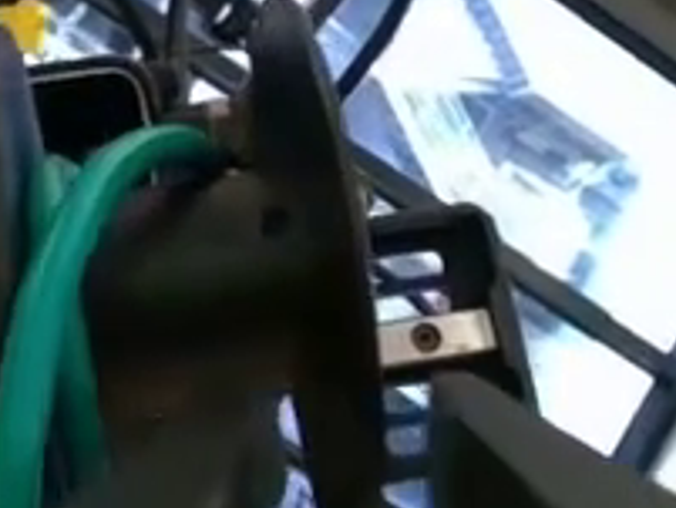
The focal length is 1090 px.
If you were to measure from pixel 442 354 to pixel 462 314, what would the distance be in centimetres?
1.2

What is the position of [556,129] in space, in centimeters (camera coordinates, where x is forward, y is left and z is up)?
(343.6, -65.9, 38.5)

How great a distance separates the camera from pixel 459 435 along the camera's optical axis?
90 millimetres

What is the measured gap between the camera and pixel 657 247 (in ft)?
11.456

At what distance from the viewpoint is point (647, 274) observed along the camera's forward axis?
11.429ft

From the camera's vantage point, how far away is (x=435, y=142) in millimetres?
3365

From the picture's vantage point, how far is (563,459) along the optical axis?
8.2 centimetres

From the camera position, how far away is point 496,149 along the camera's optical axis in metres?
3.399

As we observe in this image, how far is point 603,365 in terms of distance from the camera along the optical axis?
343.3 centimetres

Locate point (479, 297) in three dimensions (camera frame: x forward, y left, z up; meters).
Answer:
(0.244, -0.030, -0.009)

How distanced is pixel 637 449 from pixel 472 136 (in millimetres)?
1056

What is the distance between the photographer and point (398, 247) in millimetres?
258

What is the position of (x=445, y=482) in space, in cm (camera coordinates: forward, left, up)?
(9.5, -0.9, -1.9)

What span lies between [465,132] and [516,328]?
318.9 cm

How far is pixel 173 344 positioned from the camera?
166 millimetres
